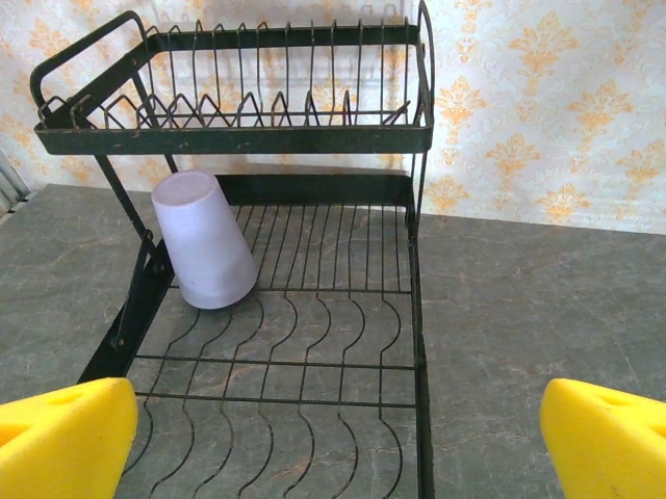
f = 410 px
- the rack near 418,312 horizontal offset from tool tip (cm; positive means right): 7.3
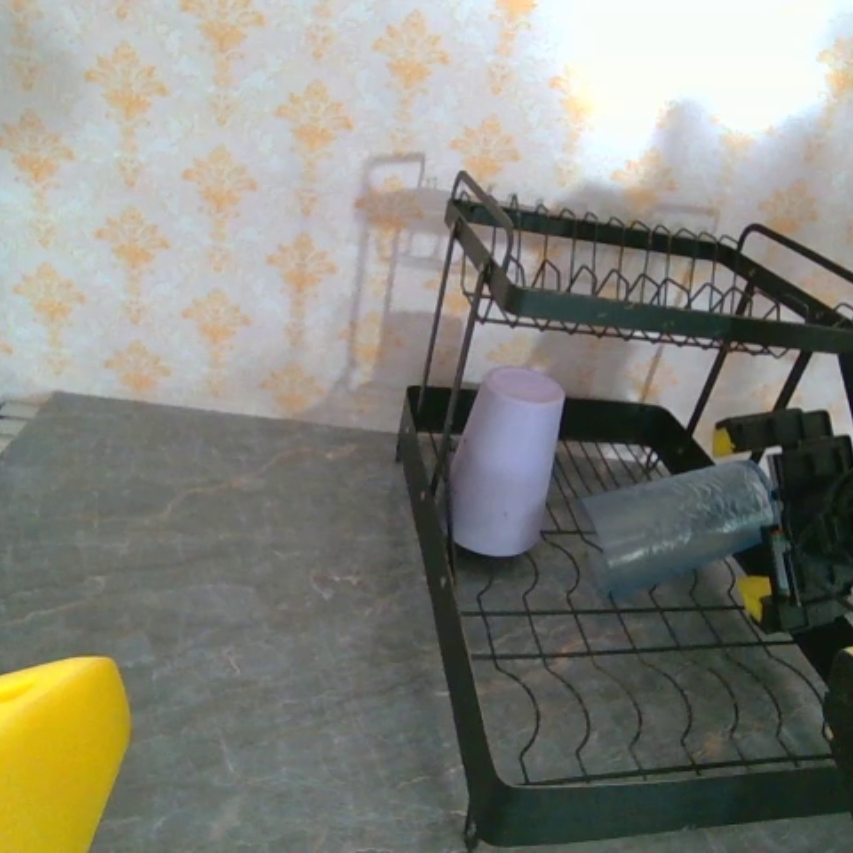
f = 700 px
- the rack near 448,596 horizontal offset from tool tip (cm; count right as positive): -2.1
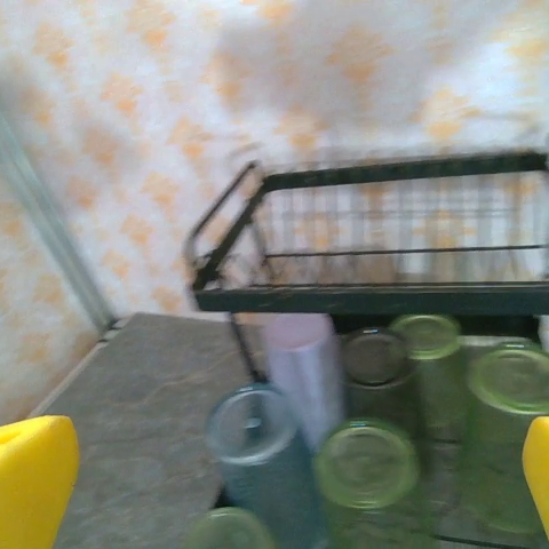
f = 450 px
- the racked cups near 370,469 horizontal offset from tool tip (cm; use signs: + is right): 4.3
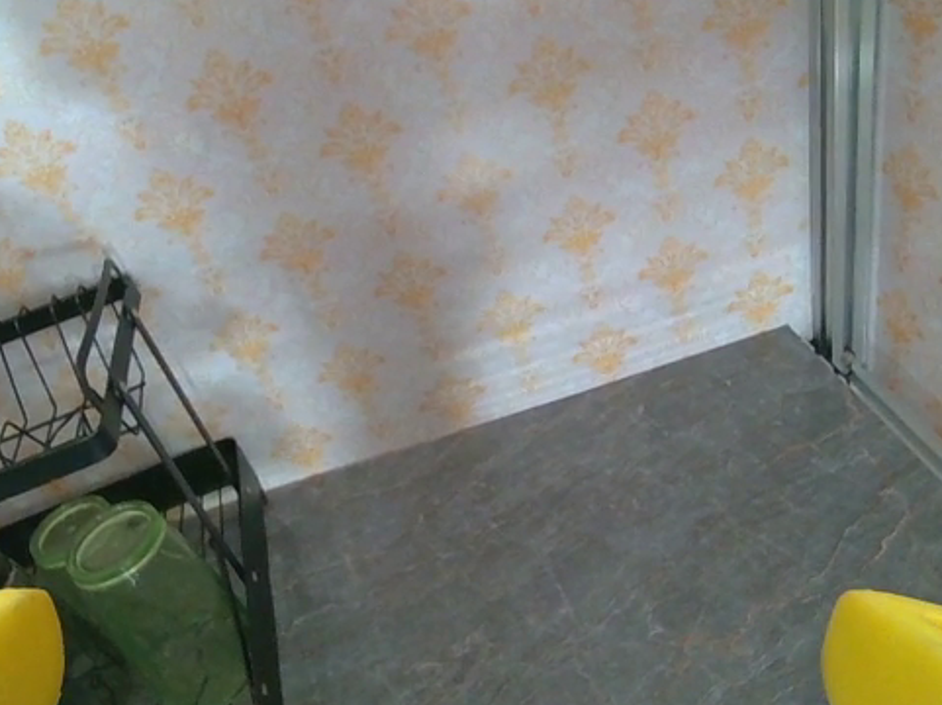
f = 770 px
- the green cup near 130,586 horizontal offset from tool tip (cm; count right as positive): -18.3
